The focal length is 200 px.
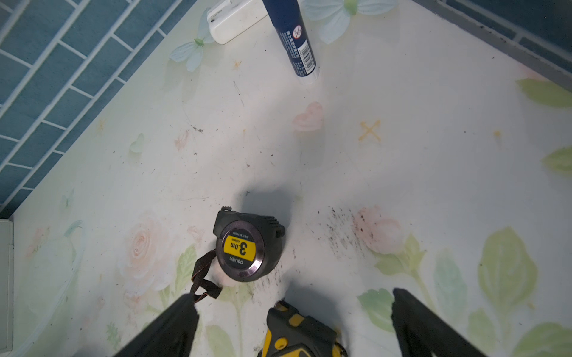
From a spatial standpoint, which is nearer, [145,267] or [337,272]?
[337,272]

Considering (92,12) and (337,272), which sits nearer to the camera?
(337,272)

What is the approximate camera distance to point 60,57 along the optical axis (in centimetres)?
34.8

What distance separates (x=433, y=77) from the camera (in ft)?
0.625

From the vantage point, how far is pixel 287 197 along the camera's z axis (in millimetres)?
218

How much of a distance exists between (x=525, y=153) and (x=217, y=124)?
12.40 inches

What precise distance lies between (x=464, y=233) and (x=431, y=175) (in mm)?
49

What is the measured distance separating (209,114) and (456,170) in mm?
296

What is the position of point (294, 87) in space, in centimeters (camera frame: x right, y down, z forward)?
(0.7, -11.2, 24.7)

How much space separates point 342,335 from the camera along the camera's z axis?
0.172 meters

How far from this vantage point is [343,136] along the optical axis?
21.0 centimetres

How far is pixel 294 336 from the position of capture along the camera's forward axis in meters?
0.154

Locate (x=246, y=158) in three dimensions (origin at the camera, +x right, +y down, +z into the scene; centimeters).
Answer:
(-5.2, -3.1, 25.0)

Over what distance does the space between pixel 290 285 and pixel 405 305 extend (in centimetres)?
13.3

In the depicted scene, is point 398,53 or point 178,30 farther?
point 178,30

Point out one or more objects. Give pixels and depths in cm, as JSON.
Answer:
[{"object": "black-and-yellow tape measure", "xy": [297, 334], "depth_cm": 15.4}]

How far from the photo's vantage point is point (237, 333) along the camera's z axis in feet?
0.673

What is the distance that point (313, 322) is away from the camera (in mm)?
167
